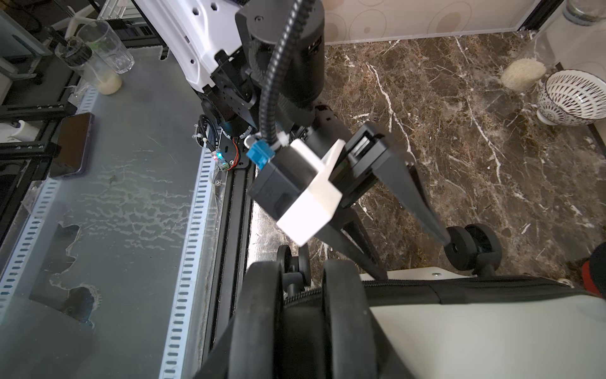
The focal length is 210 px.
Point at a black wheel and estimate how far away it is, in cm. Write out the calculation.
Location: (487, 241)
Edge pixels: (478, 249), (497, 237)
Size in pixels = sqrt((497 - 478)^2 + (249 - 237)^2) = 22 px
Real size ≈ 2.9 cm
Depth = focal length * real size / size in pixels = 210 * 2.9 / 22 = 27.7 cm
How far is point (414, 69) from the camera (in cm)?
52.6
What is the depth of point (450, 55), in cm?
53.3
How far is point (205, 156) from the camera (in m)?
0.489
